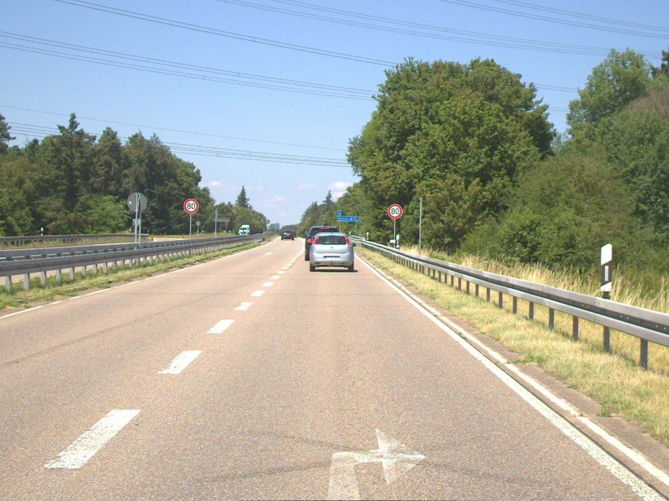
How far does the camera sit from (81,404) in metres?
12.7

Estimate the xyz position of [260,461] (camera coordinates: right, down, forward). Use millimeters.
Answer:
(-489, 1394, 9524)

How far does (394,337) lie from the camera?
20660mm

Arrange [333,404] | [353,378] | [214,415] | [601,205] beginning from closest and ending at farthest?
[214,415] < [333,404] < [353,378] < [601,205]

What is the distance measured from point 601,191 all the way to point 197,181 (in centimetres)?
2818

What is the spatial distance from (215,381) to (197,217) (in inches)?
2325

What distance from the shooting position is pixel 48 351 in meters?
17.9

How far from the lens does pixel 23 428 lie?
11.0m

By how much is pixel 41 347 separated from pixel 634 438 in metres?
10.00

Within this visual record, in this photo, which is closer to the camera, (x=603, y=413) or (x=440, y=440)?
(x=440, y=440)

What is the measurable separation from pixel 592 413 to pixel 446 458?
2795 mm

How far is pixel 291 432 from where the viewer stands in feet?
35.6

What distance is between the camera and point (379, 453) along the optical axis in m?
9.96

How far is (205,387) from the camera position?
45.9 ft

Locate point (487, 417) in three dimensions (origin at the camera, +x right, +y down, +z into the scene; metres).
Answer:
(1.27, 1.38, 11.87)

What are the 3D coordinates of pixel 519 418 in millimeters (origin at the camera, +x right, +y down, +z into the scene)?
(1532, 1385, 11848)

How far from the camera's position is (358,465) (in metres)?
9.44

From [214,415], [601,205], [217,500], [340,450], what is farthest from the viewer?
[601,205]

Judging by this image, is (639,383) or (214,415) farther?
(639,383)

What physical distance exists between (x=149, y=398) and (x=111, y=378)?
5.61 feet

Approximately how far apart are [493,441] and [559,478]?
1.58 meters

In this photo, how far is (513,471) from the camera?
923cm

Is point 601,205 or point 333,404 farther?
point 601,205
